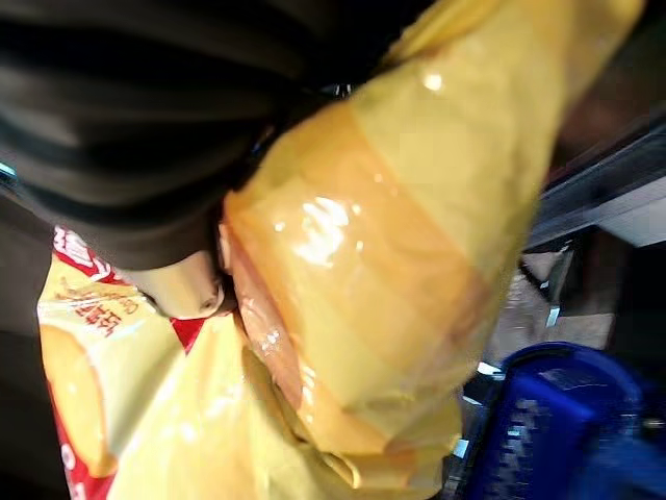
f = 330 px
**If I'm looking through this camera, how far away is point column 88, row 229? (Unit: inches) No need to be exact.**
3 in

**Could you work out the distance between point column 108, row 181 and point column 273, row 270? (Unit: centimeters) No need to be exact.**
4 cm

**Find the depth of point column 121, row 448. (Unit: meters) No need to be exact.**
0.12 m

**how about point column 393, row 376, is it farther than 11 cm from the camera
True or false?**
False

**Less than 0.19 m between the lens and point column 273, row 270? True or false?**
True

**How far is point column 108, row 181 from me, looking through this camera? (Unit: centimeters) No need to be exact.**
6 cm

